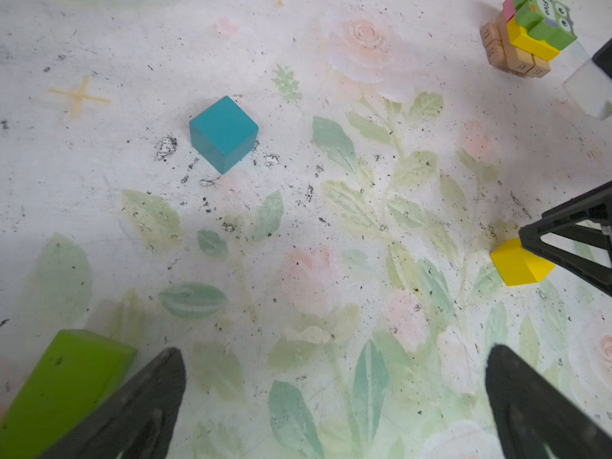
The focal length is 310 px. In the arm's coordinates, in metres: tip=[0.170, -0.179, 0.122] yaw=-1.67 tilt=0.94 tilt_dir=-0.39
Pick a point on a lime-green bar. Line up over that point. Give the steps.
Lime-green bar: at (59, 397)
Where the gripper would land: (267, 353)
Offset right in the picture ≈ -0.091 m
Offset up in the picture ≈ -0.012 m
Picture right, in the arm's axes = (cos(yaw), sin(yaw)) = (cos(-1.67), sin(-1.67)) = (-0.099, -0.995)
Picture up, in the arm's axes = (-sin(yaw), cos(yaw)) = (0.995, -0.099)
Move = offset right × picture right + offset up × picture up = -0.091 × (-0.099, -0.995) + (-0.012) × (0.995, -0.099) = (-0.003, 0.092) m
New position = tip + move = (0.170, -0.179) + (-0.003, 0.092) = (0.167, -0.087) m
Length of the move = √((-0.003)² + 0.092²) = 0.092 m
Lined up before the move (within 0.02 m)? 0.092 ≥ 0.02, so no
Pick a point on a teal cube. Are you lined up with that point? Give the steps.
Teal cube: at (223, 134)
Where the gripper would land: (267, 353)
Offset right in the picture ≈ -0.043 m
Offset up in the picture ≈ 0.117 m
Picture right, in the arm's axes = (cos(yaw), sin(yaw)) = (cos(-1.67), sin(-1.67)) = (-0.099, -0.995)
Picture up, in the arm's axes = (-sin(yaw), cos(yaw)) = (0.995, -0.099)
Move = offset right × picture right + offset up × picture up = -0.043 × (-0.099, -0.995) + 0.117 × (0.995, -0.099) = (0.121, 0.031) m
New position = tip + move = (0.170, -0.179) + (0.121, 0.031) = (0.291, -0.148) m
Length of the move = √(0.121² + 0.031²) = 0.125 m
Lined up (within 0.02 m)? 0.125 ≥ 0.02, so no
